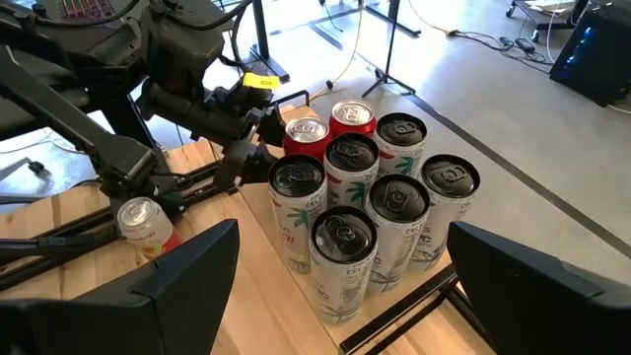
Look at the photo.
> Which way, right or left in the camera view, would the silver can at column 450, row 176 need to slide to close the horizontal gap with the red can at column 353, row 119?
Left.
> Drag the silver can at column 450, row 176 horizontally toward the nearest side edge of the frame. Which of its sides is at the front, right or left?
Right.
